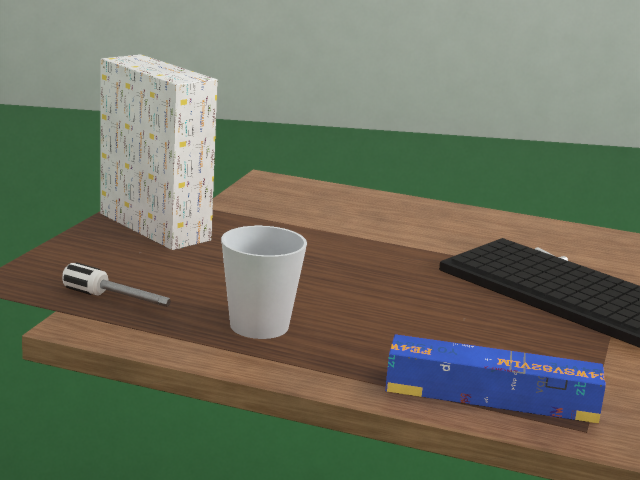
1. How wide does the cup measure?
7.2 cm
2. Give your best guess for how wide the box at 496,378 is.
5.5 cm
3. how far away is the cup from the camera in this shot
106.8 cm
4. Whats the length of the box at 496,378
19.5 cm
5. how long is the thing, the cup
11.8 cm
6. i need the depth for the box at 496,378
99.1 cm
